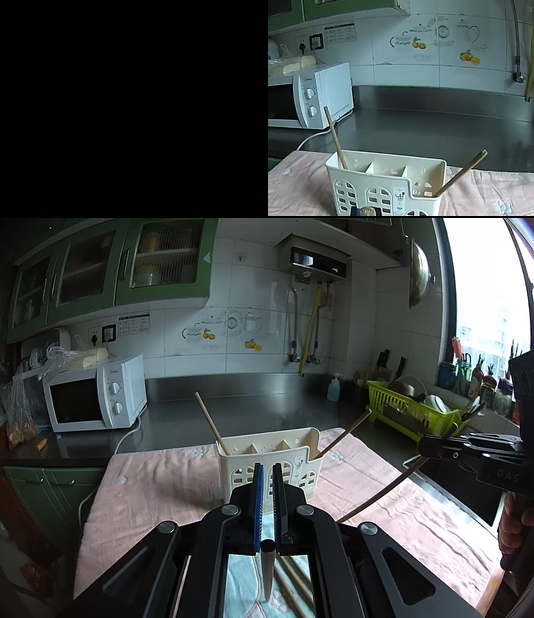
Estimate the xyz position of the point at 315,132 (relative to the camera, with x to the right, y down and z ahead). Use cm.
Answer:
(-34.8, 9.6, 87.6)

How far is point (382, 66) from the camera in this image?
1.133 m

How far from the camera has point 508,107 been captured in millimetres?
1032

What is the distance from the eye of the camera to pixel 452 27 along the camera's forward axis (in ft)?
3.307

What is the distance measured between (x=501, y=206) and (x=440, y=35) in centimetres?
81.5

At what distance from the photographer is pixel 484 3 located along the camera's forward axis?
93.4cm

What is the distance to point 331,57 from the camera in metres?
1.168

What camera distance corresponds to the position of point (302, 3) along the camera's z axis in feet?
2.559

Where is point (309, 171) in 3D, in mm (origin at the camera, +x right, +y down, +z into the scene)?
(-254, 173, 577)

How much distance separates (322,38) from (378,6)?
1.735 ft

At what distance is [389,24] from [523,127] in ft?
2.582

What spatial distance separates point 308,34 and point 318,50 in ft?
0.381

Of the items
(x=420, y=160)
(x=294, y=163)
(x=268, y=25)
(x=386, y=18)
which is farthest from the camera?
(x=386, y=18)

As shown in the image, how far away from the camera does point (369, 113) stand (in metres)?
1.106

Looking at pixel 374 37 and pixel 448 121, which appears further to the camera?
pixel 374 37

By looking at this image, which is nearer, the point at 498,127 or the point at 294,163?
the point at 294,163

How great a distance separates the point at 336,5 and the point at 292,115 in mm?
500

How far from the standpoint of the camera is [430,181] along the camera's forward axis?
36.2cm

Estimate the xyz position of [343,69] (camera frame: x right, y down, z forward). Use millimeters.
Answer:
(-261, -187, 1035)

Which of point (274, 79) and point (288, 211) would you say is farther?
point (274, 79)

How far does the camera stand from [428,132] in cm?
86.3

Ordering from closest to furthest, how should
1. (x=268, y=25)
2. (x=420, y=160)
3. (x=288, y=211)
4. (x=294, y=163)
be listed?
1. (x=420, y=160)
2. (x=288, y=211)
3. (x=294, y=163)
4. (x=268, y=25)

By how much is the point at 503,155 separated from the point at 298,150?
2.291 feet
